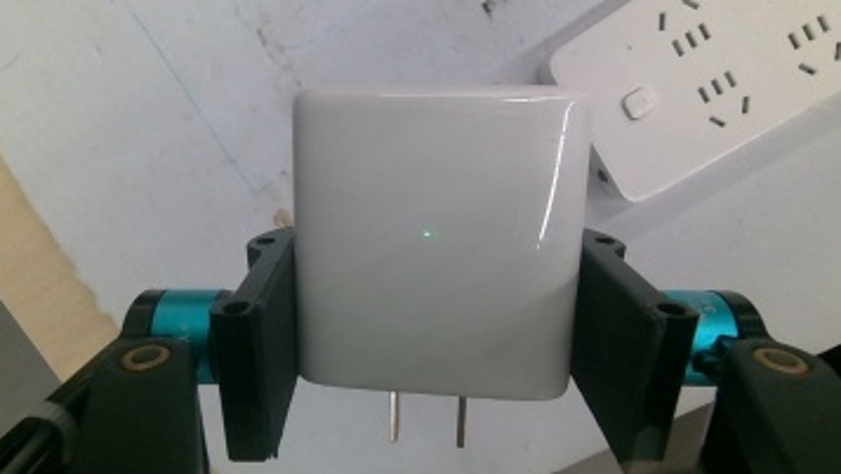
Input: need width of the white charger block
Tell me briefly.
Output: It measures about 2.0in.
Input: Which one is less deep in the scene, the white power strip @ column 726, row 53 or the white charger block? Tell me briefly.
Output: It's the white charger block.
